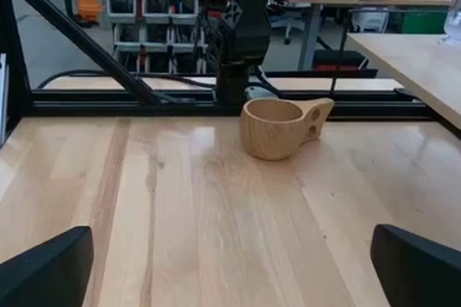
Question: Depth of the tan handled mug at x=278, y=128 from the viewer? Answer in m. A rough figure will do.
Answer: 0.52 m

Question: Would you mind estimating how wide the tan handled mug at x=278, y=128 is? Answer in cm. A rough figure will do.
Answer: 9 cm

